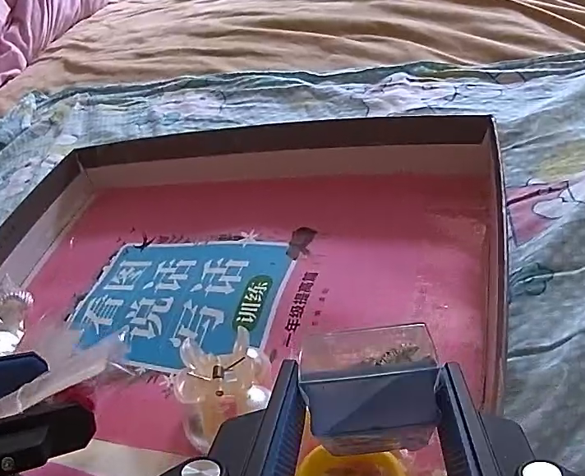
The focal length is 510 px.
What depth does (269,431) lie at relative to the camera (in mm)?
94

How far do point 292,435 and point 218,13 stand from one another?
72.8cm

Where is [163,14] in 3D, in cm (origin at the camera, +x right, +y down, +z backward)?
(-24.2, -39.8, -82.7)

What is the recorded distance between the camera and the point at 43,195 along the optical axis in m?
0.337

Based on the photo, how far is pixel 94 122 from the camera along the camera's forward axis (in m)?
0.505

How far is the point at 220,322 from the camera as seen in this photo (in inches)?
9.24

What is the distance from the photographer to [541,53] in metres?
0.368

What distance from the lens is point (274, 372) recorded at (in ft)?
0.677

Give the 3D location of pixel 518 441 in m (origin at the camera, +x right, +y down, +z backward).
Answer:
(0.041, 0.038, -0.082)

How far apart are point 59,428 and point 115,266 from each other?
0.504 ft

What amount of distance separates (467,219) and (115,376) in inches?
7.60

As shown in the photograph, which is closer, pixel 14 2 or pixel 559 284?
pixel 559 284

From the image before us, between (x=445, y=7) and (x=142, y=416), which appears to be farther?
(x=445, y=7)

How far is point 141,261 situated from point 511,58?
0.330 metres

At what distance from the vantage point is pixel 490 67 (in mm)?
364

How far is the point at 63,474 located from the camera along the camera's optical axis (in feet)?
0.616

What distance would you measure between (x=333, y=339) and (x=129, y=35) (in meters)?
0.802

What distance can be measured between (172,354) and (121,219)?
0.138 meters

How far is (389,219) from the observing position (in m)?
0.262

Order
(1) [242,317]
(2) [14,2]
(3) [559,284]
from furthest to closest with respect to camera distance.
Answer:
1. (2) [14,2]
2. (1) [242,317]
3. (3) [559,284]

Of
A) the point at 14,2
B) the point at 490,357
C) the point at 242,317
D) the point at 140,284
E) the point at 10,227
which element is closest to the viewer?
the point at 490,357

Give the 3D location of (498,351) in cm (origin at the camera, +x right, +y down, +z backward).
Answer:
(6.6, 3.7, -15.1)

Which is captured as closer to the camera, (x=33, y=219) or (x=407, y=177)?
(x=407, y=177)
